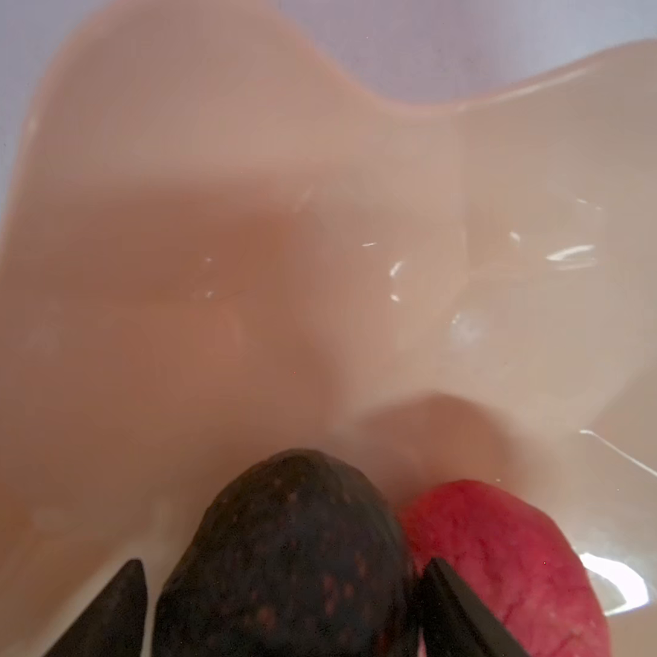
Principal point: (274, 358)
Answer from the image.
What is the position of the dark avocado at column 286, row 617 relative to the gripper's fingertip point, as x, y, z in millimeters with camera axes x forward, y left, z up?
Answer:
(-24, -2, 9)
